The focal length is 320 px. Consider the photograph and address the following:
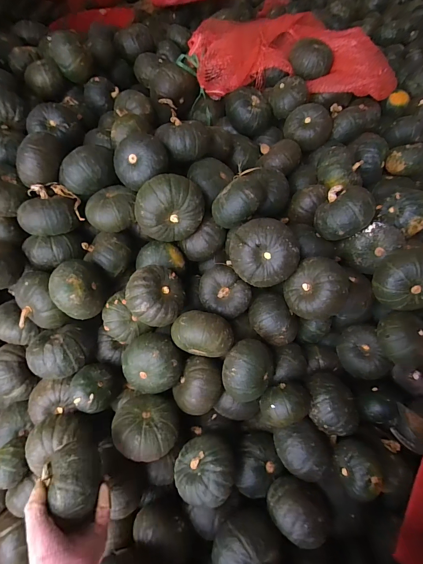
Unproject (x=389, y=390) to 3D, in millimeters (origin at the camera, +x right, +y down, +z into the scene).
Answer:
(340, 207, 602)

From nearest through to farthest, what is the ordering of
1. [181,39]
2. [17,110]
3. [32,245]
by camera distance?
[32,245] → [17,110] → [181,39]

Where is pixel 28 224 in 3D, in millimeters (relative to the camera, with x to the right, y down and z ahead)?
(-324, -103, 558)

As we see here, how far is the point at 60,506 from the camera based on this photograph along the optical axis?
1.269 ft

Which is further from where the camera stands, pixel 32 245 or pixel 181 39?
pixel 181 39

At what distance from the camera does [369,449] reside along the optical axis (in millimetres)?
523

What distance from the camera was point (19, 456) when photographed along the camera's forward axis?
1.739ft

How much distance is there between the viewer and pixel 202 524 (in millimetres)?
513

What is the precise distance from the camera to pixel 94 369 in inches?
22.34

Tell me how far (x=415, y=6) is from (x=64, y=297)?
1.884 m

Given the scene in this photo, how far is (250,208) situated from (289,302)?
18.7 cm

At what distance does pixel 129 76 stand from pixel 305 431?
100.3cm

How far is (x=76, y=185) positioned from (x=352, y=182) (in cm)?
56.6

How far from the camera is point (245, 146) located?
775 millimetres

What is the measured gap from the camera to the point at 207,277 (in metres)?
0.595

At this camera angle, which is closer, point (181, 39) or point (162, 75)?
point (162, 75)

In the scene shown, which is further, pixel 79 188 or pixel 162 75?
pixel 162 75

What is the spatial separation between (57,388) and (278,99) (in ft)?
2.727

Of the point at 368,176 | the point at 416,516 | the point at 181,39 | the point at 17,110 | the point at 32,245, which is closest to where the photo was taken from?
the point at 416,516

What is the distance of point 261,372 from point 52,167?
52.4 centimetres

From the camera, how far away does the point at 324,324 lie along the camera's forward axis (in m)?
0.641

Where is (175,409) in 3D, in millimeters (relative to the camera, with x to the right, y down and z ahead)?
(-63, 220, 546)

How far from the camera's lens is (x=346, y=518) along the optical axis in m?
0.521
